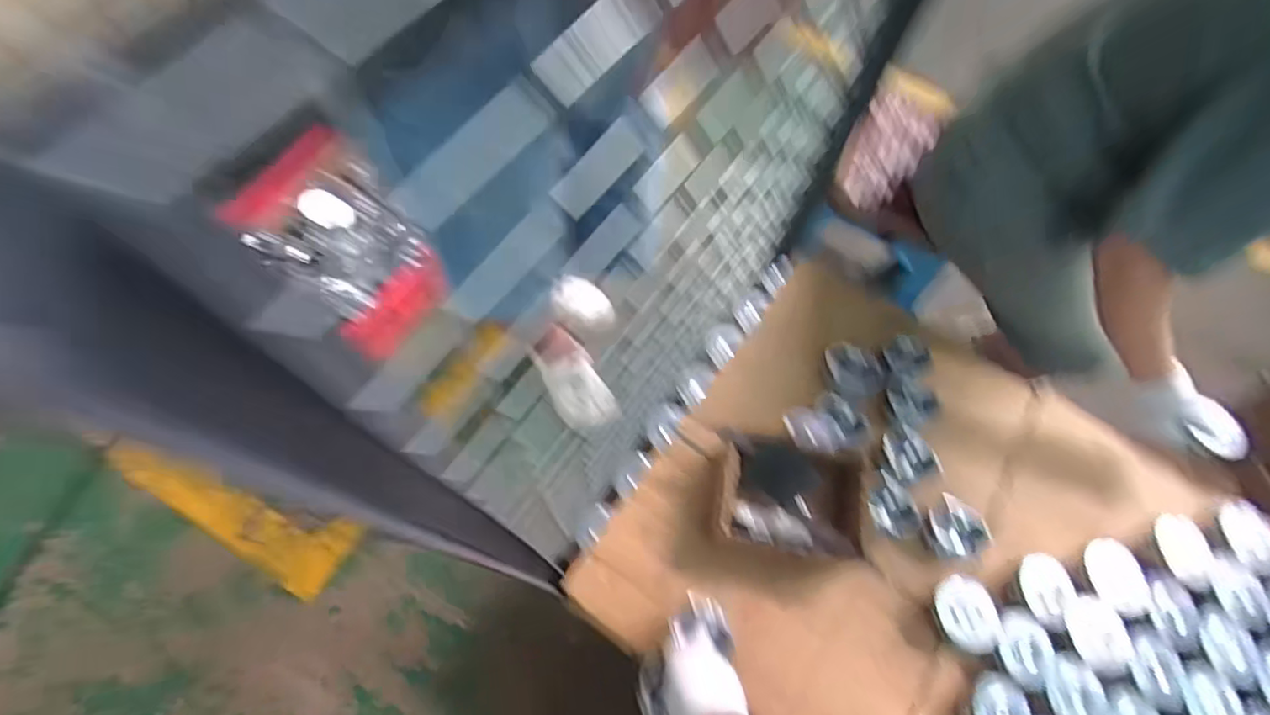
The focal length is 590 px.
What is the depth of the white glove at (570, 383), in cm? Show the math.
Edge pixels: (548, 326), (606, 424)
Actual size ≈ 25.2 cm
Size in the image = √((606 - 548)² + (424 - 326)²) = 114 px
Distance = focal length × actual size / size in the image = 590 × 25.2 / 114 = 130.4 cm
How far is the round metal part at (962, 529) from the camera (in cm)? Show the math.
Edge pixels: (930, 508), (976, 554)
Actual size ≈ 9.3 cm
Size in the image = √((976 - 930)² + (554 - 508)²) = 65 px
Distance = focal length × actual size / size in the image = 590 × 9.3 / 65 = 84.4 cm
